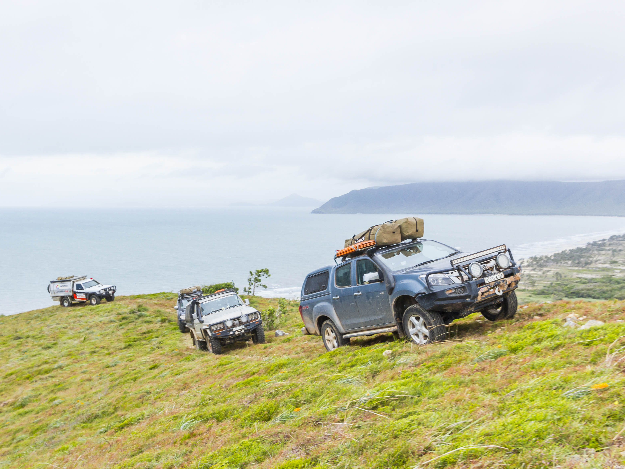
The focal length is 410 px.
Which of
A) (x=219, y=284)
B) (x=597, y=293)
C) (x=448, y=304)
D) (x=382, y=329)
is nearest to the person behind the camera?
(x=448, y=304)

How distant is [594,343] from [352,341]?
5.54 meters

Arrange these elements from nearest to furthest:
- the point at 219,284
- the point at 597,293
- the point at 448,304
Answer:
1. the point at 448,304
2. the point at 219,284
3. the point at 597,293

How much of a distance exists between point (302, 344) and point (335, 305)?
14.8ft

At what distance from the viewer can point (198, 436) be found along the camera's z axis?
5867 millimetres

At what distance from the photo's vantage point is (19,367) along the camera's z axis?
1862 cm

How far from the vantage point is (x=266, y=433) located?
505cm

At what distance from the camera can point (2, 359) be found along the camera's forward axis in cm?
2066

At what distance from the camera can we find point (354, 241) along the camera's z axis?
29.7 ft

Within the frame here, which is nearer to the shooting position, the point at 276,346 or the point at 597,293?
the point at 276,346

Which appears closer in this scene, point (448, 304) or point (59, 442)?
point (448, 304)

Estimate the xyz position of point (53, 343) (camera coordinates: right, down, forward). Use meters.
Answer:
(-14.52, 6.11, 22.55)

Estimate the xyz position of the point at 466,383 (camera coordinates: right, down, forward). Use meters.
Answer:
(1.81, 1.76, 4.91)

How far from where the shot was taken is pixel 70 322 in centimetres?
2670

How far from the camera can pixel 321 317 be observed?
981 centimetres

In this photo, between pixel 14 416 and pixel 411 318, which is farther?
pixel 14 416

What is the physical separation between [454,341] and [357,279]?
2.32m

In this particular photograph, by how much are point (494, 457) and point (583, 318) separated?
5.15 metres

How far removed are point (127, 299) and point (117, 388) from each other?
80.7 ft

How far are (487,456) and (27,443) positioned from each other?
1096 centimetres

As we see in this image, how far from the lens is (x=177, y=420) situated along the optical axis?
6942 millimetres

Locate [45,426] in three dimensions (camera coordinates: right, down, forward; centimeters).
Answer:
(-697, 503, 1049)

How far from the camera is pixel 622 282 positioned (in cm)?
6445
